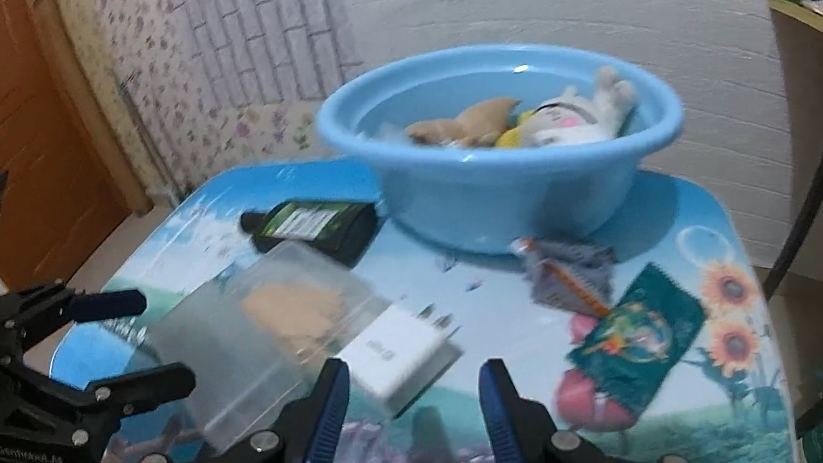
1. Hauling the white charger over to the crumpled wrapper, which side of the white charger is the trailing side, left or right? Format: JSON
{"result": "left"}
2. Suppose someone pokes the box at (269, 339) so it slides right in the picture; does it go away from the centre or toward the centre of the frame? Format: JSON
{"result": "toward the centre"}
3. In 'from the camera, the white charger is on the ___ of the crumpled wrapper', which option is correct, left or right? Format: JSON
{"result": "left"}
